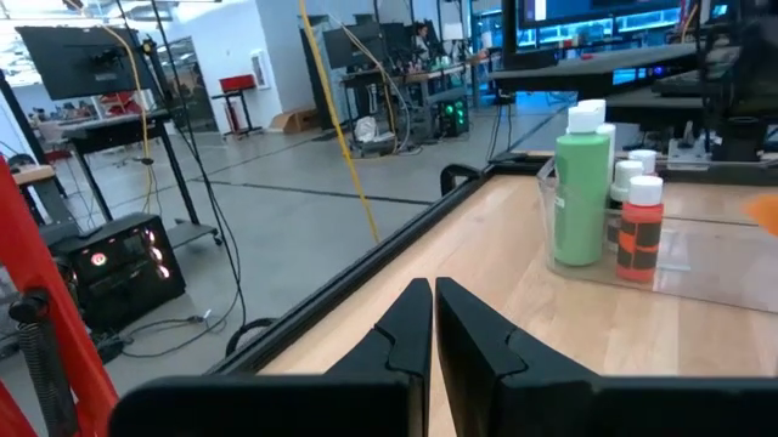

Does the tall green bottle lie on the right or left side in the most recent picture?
right
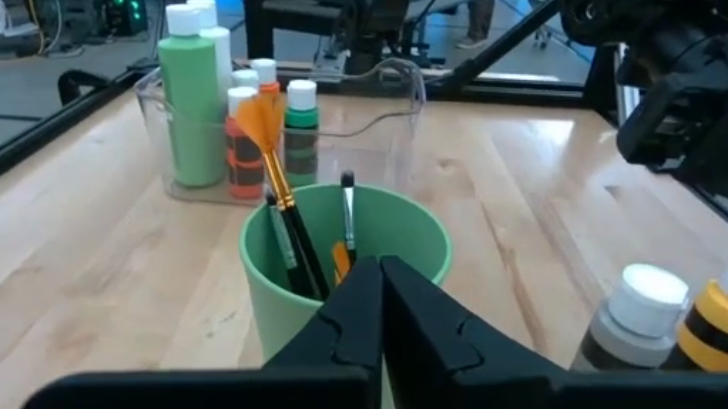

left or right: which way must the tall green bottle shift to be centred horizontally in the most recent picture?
right
